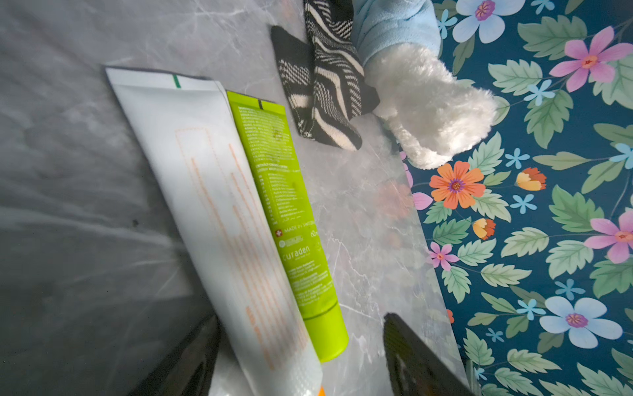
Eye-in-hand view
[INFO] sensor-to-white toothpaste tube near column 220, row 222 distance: 92 mm.
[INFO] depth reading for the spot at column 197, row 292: 98 mm.
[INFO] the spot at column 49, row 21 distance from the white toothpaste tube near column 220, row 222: 91 mm.
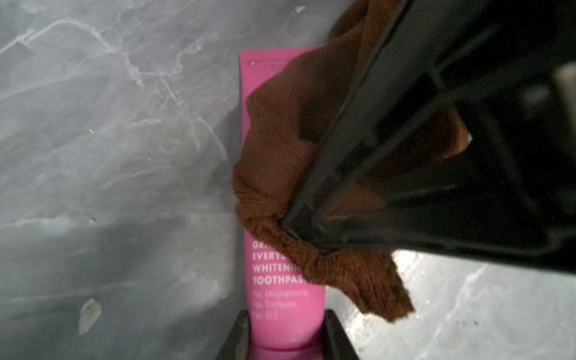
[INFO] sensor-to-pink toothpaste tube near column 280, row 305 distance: 86 mm.
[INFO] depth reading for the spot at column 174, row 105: 125 mm.
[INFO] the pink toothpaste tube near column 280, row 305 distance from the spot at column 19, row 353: 113 mm.
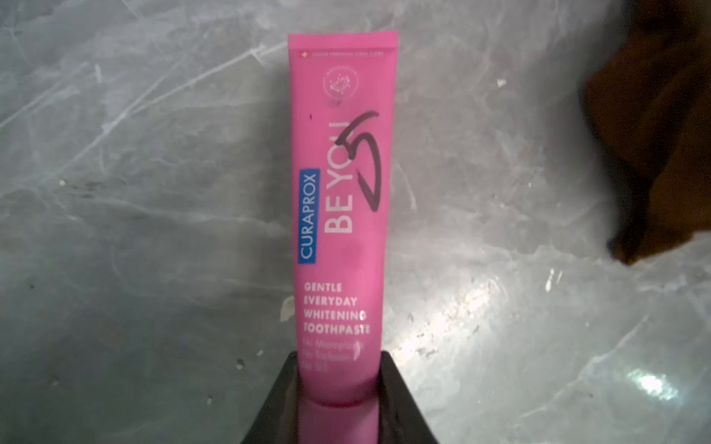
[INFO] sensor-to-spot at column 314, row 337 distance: 81 mm.
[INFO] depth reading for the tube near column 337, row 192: 82 mm.
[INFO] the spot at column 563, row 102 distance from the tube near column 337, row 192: 169 mm.
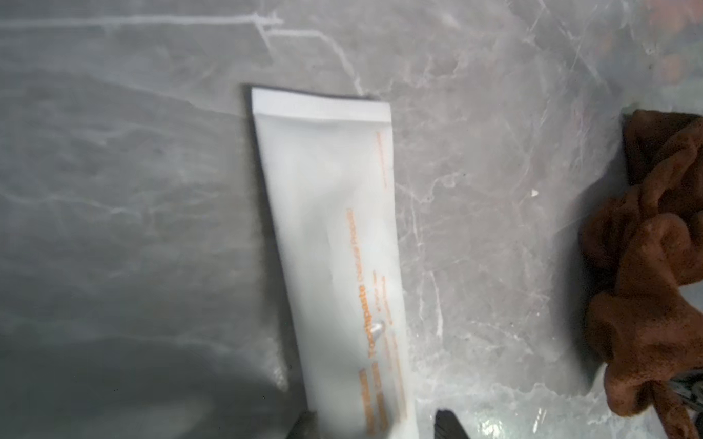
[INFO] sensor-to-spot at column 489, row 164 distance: 161 mm.
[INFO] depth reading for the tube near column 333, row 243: 116 mm.
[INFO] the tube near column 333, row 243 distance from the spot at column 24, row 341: 77 mm.
